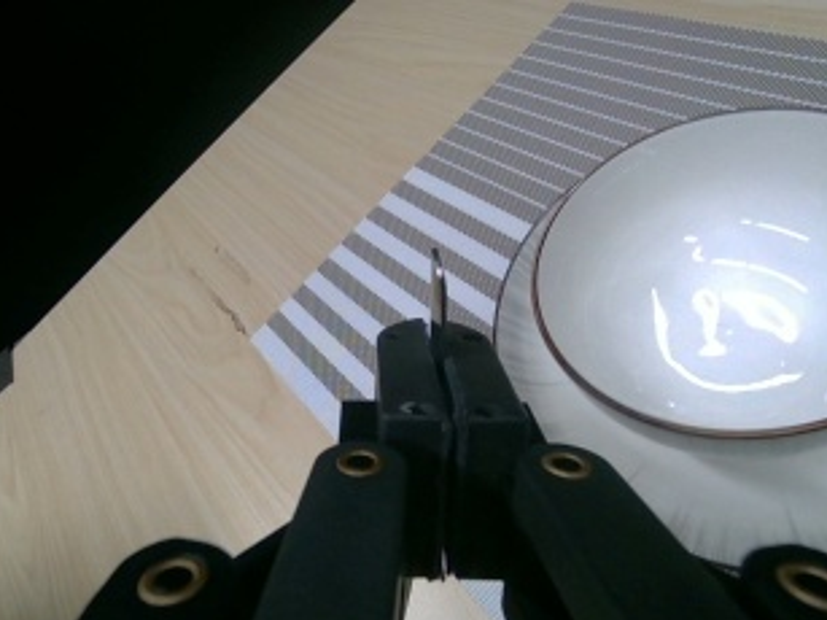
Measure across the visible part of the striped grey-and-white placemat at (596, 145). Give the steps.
Physical size ≈ 30.7 cm
Edge pixels: (281, 308), (806, 38)
Size in pixels = sqrt((806 - 281)^2 + (308 - 38)^2) = 590 px
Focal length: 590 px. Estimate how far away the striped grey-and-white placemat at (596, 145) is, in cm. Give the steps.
Depth = focal length * physical size / size in pixels = 590 * 30.7 / 590 = 30.7 cm
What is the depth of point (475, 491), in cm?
8.0
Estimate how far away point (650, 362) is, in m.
0.222
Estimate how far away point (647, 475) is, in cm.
21.3
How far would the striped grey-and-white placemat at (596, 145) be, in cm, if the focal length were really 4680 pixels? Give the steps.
Depth = focal length * physical size / size in pixels = 4680 * 30.7 / 590 = 243.5 cm
